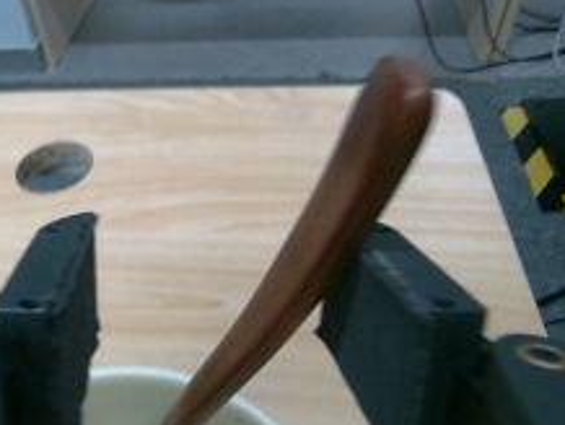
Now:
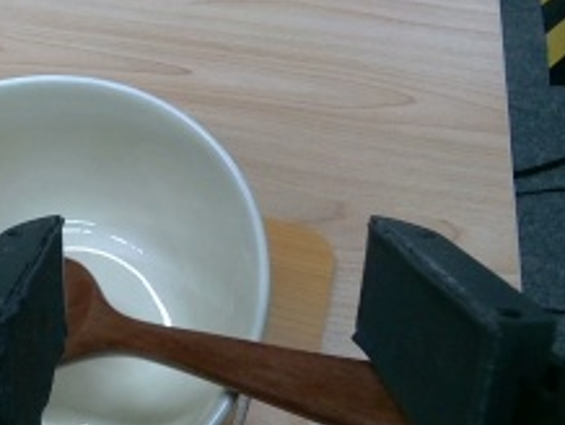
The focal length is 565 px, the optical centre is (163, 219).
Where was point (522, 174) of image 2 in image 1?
[540, 304]
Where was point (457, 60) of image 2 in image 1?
[474, 264]
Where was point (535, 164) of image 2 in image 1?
[550, 292]
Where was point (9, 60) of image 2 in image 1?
hidden
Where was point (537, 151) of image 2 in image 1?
[548, 279]
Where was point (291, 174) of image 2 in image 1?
[341, 407]
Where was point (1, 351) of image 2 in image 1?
on the gripper
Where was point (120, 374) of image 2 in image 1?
out of view
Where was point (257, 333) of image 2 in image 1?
out of view
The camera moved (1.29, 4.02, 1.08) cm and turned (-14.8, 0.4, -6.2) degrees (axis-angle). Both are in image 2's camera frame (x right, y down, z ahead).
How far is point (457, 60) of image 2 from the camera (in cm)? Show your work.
In image 1: (474, 264)
Lens distortion: small
With the camera's turn undone = (474, 264) rotated by (14.8, -0.4, 6.2) degrees = (472, 151)
Shift in y = 151 - 60 = 91 px
Pixels from centre = 151 - 219 = -68 px
Depth = (focal length * move down - pixels from centre * move ahead) / shift = (565 * 4.02 - (-68) * 1.08) / 91 = (2271.3 - (-73.44)) / 91 = 2344.74 / 91 = 25.8 cm
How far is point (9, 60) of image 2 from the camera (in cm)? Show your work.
In image 1: hidden, so can't triangulate
Depth by eye ~ 26.6 cm
